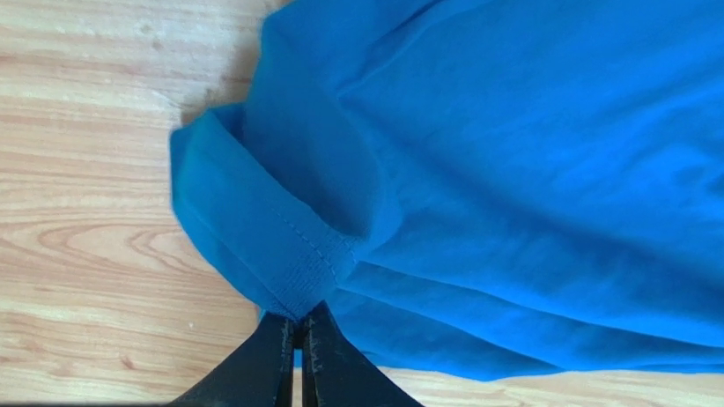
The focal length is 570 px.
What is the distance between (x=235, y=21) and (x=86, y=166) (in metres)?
0.092

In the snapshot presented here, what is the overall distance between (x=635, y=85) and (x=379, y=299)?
0.139 m

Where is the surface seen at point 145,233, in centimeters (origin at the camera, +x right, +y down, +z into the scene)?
(-10.1, 1.4, 25.8)

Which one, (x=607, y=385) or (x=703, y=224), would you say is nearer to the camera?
(x=703, y=224)

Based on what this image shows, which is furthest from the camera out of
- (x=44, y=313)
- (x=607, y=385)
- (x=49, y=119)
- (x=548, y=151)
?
(x=607, y=385)

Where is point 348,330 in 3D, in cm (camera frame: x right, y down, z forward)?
(-0.7, 6.2, 27.5)

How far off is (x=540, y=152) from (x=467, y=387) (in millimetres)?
144

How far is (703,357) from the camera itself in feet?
0.943

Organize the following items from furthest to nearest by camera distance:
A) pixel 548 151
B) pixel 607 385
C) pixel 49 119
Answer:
pixel 607 385, pixel 548 151, pixel 49 119

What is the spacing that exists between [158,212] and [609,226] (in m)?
0.208

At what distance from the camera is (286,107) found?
196mm

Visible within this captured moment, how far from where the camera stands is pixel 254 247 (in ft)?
0.457

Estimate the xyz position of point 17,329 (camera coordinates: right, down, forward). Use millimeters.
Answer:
(-180, 66, 278)

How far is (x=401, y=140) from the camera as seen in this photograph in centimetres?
24.3

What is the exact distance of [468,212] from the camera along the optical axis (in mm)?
251

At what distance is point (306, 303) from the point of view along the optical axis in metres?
0.129

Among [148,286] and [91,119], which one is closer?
[91,119]

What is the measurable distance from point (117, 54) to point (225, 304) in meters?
0.130

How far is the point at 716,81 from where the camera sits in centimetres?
24.7

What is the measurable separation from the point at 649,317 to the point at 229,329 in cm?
19.9

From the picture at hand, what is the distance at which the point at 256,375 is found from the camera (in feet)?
0.284

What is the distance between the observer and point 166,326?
0.285 metres

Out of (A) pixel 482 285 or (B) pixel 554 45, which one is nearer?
(B) pixel 554 45
